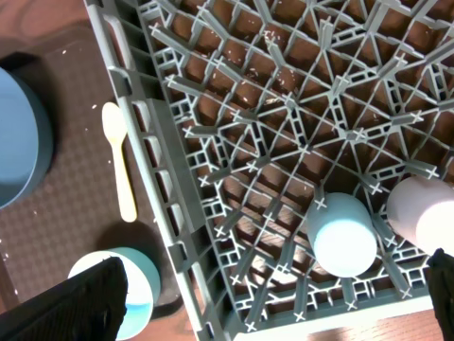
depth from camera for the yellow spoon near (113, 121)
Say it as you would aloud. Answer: four hundred four millimetres
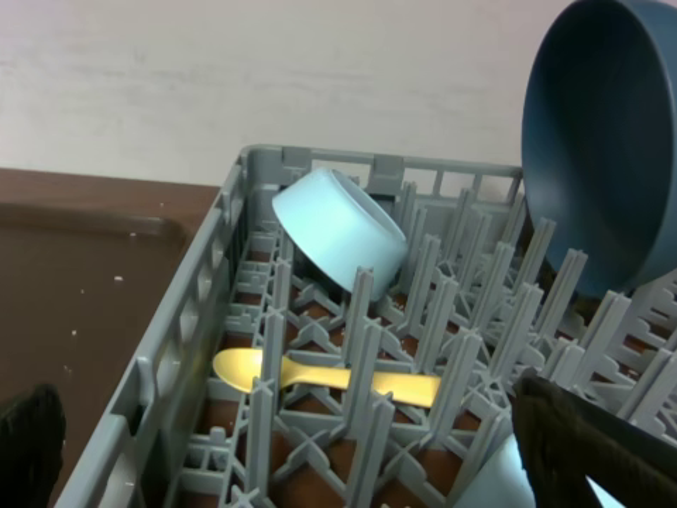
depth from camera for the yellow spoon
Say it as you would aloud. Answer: two hundred ninety-nine millimetres
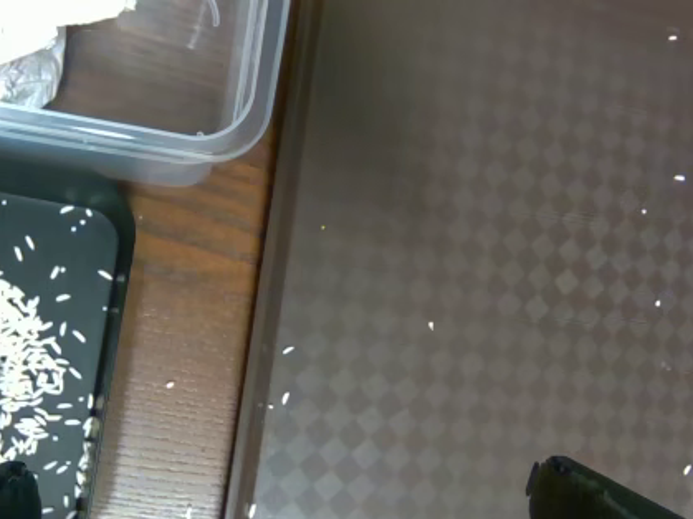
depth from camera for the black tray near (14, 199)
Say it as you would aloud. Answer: two hundred forty-five millimetres
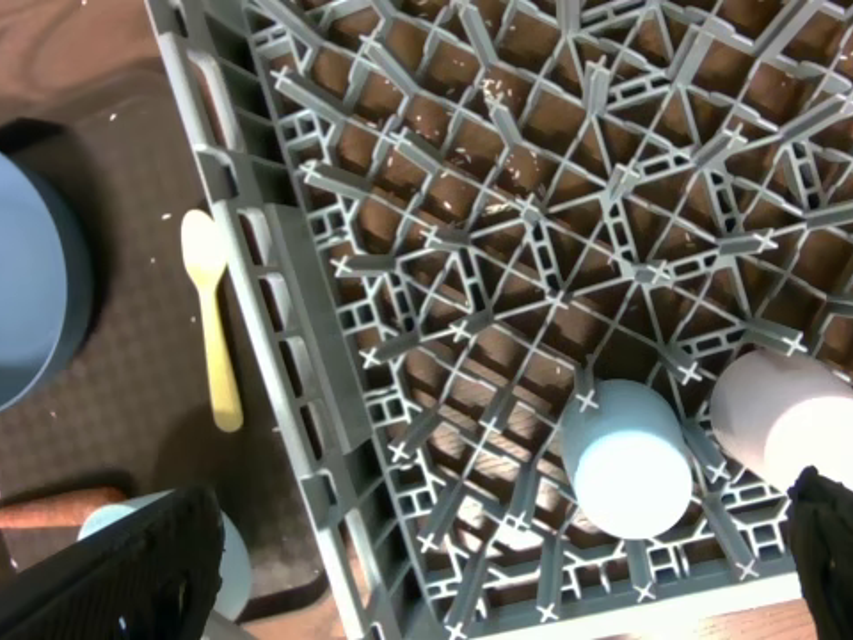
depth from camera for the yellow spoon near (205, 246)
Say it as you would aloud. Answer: four hundred eight millimetres
